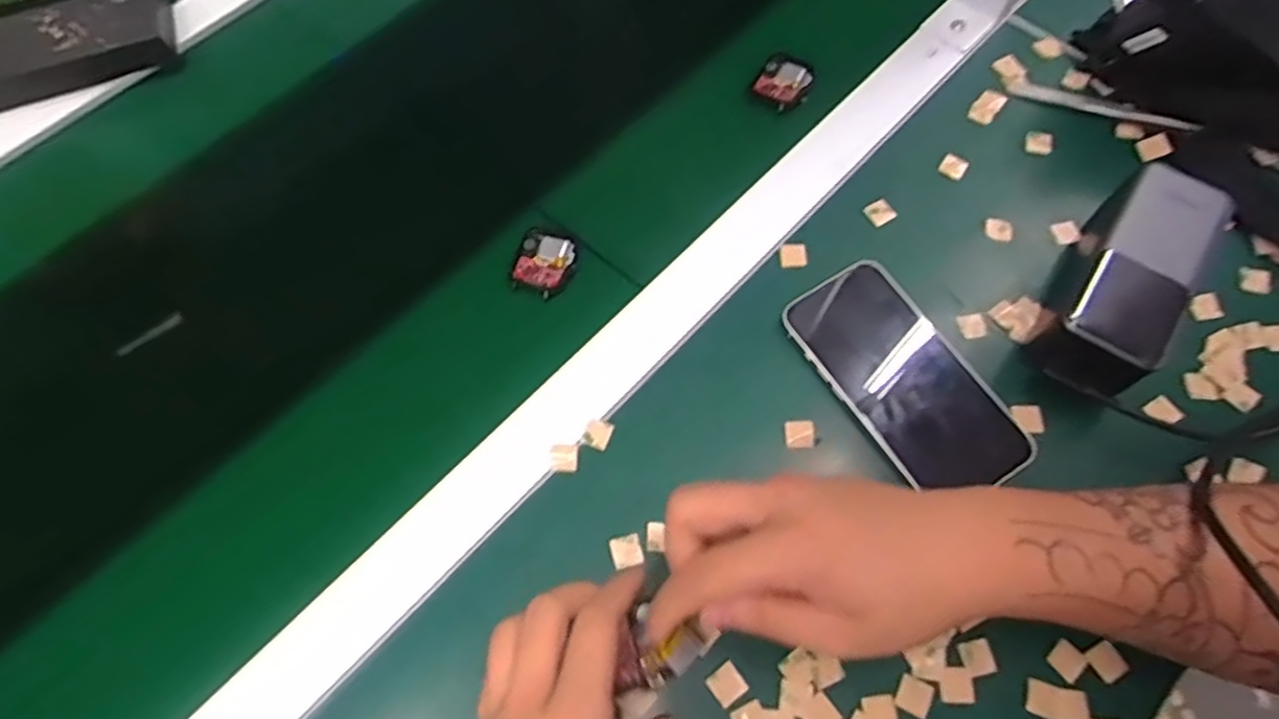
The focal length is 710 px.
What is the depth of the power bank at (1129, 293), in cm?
39.9
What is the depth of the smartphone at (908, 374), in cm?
39.9
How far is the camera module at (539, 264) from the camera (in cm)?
44.1
